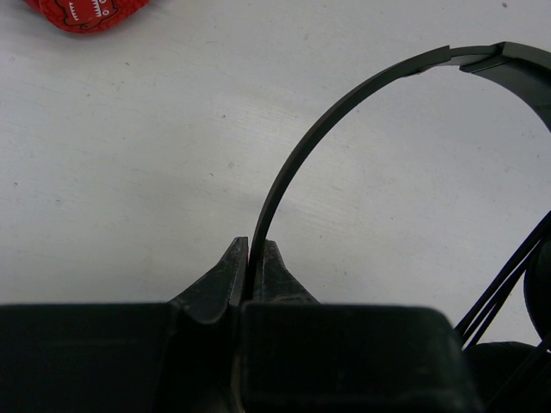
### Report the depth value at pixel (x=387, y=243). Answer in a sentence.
In this image, the depth of pixel (x=387, y=243) is roughly 32.6 cm.

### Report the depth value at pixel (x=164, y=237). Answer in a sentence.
In this image, the depth of pixel (x=164, y=237) is roughly 28.6 cm.

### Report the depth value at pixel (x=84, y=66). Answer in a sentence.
In this image, the depth of pixel (x=84, y=66) is roughly 28.8 cm.

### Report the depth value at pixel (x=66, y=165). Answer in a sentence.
In this image, the depth of pixel (x=66, y=165) is roughly 27.7 cm.

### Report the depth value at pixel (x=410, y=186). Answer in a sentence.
In this image, the depth of pixel (x=410, y=186) is roughly 33.8 cm.

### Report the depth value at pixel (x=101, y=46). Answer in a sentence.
In this image, the depth of pixel (x=101, y=46) is roughly 29.2 cm.

